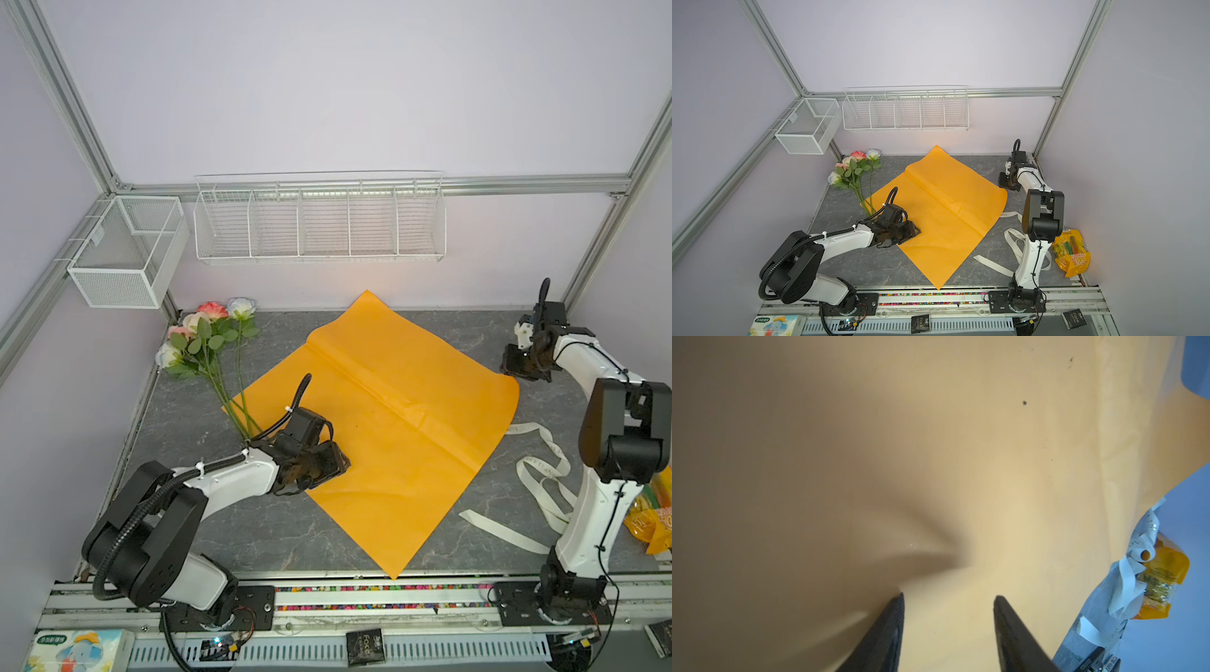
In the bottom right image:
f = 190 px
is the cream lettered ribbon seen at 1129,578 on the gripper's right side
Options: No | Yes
Yes
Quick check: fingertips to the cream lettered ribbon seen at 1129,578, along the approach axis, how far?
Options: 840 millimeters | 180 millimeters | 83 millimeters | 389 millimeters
180 millimeters
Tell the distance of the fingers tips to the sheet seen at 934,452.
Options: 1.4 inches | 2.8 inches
2.8 inches
